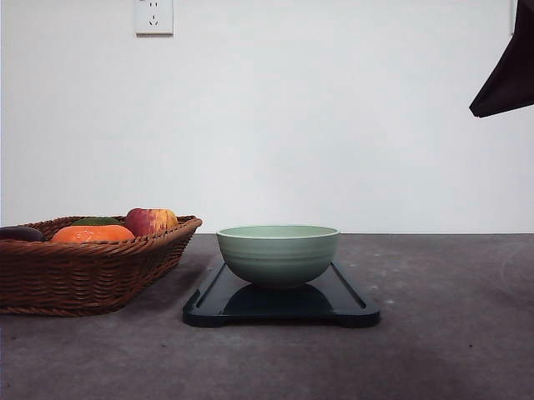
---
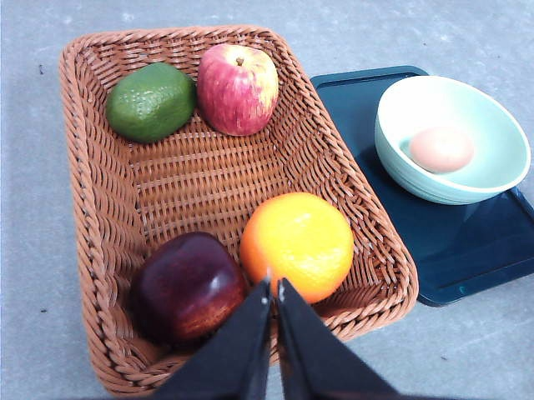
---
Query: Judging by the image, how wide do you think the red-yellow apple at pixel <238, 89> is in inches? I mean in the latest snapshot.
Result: 2.7 inches
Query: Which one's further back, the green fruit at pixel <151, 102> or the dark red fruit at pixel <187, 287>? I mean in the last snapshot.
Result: the green fruit
